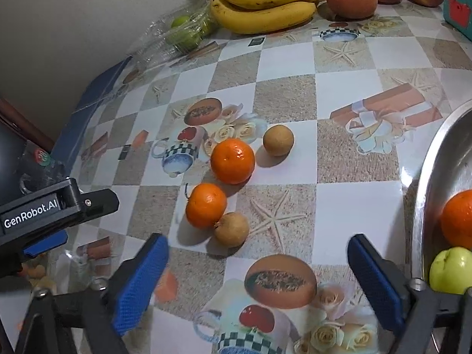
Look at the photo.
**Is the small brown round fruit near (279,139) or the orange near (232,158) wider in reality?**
orange

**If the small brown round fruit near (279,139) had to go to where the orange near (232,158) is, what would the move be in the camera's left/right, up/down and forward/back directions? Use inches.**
left 1.4, down 0.6, back 0.1

